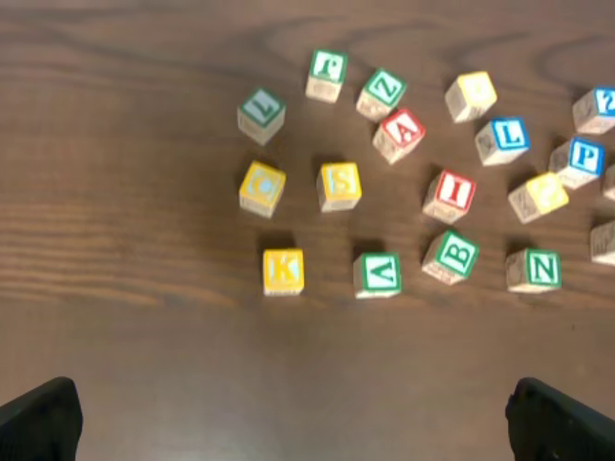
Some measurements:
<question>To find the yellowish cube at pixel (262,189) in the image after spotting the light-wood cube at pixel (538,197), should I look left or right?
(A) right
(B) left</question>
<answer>(B)</answer>
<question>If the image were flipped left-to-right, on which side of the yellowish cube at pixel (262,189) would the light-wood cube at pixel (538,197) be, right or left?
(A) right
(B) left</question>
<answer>(B)</answer>
